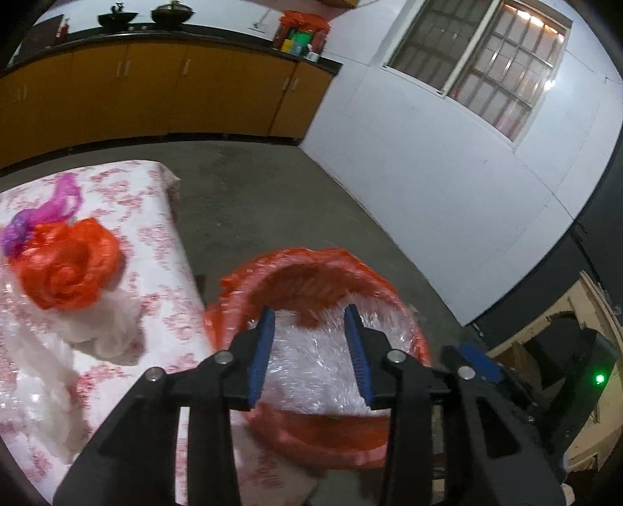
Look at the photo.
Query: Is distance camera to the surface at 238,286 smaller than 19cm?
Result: No
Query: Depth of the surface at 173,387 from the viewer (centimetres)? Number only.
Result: 6.4
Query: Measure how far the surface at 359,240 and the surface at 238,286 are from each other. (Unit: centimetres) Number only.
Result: 116.3
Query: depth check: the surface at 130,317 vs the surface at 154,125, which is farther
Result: surface at 154,125
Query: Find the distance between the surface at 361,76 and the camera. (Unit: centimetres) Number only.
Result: 136.9
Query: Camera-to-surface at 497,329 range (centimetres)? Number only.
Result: 112.3
